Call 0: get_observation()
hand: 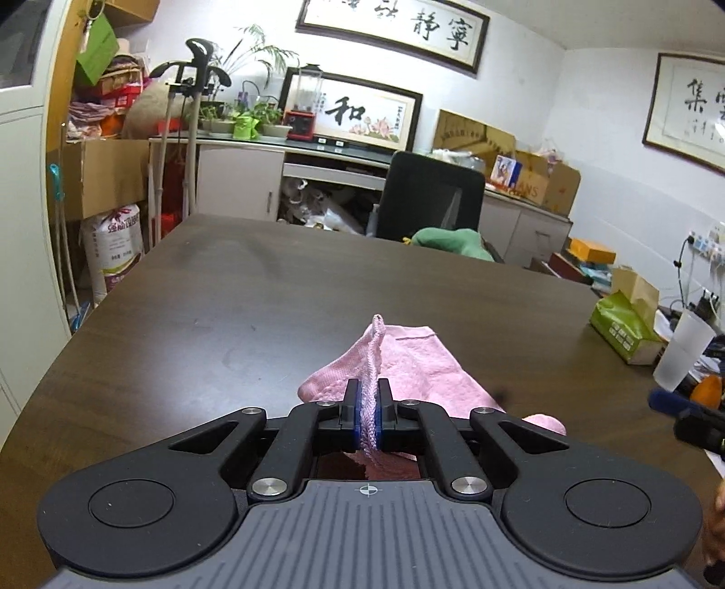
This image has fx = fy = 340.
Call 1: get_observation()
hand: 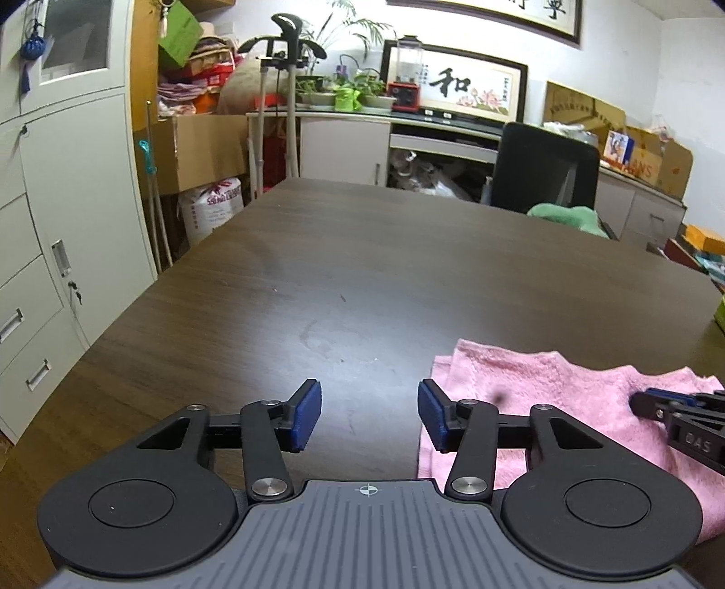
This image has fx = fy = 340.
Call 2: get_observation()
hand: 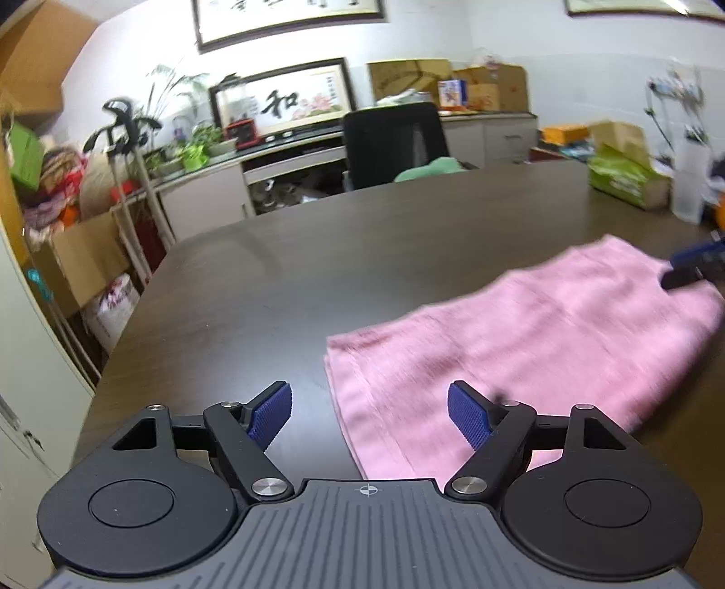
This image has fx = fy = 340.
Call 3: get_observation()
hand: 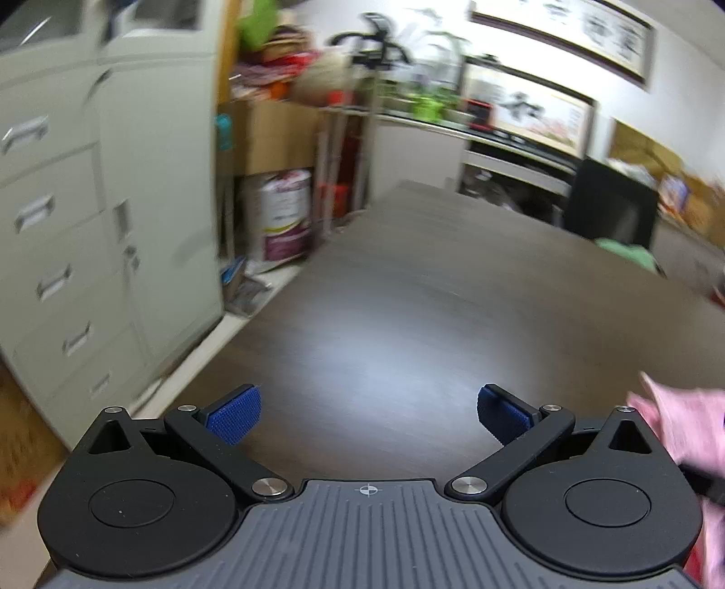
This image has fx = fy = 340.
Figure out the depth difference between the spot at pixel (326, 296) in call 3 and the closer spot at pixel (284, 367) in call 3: Approx. 6 centimeters
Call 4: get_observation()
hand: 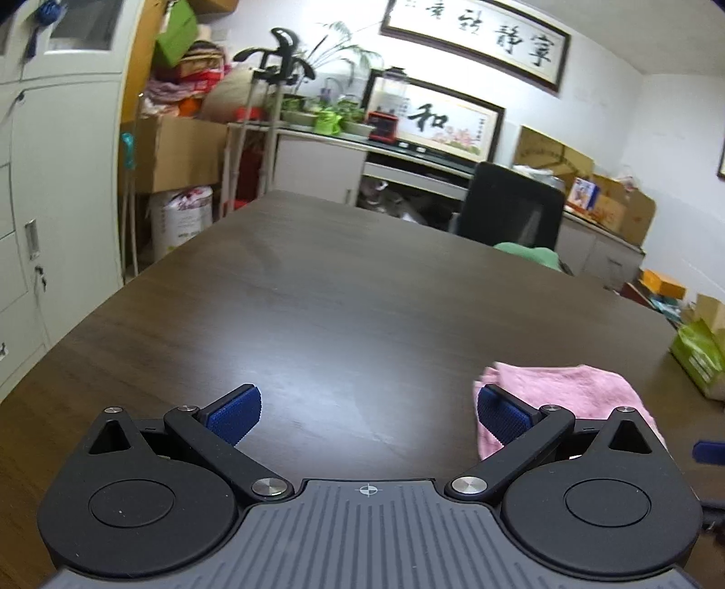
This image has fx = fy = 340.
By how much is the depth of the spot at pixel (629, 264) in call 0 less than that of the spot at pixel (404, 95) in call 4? 41 centimeters
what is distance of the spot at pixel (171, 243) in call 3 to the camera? Approx. 89 centimeters
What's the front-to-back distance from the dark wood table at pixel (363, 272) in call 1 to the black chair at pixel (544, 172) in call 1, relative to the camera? Approx. 82 centimeters
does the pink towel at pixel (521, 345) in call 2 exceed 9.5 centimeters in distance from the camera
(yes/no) Yes
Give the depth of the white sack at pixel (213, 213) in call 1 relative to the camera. Approx. 139 centimeters
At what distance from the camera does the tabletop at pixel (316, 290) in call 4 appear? Approx. 31 centimeters
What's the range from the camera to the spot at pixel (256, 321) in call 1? Approx. 26 centimeters
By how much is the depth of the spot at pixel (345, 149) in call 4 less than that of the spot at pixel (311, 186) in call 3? 23 centimeters
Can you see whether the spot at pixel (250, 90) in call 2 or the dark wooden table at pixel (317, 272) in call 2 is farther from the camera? The spot at pixel (250, 90) in call 2
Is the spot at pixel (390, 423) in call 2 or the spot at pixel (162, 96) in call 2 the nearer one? The spot at pixel (390, 423) in call 2
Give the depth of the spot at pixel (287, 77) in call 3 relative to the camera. Approx. 157 centimeters
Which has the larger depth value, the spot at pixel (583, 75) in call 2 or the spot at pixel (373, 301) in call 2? The spot at pixel (583, 75) in call 2
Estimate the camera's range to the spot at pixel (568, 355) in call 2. Approx. 19 centimeters
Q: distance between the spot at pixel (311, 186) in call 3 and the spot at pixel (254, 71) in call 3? Approx. 77 centimeters
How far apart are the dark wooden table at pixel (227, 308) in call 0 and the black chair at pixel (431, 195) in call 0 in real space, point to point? Approx. 123 centimeters
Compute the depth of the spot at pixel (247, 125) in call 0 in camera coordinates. Approx. 134 centimeters
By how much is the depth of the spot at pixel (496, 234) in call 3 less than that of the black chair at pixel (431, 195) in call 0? 96 centimeters
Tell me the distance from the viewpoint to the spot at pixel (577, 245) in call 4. Approx. 151 centimeters
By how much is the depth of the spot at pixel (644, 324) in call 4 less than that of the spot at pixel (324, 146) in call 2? 99 centimeters
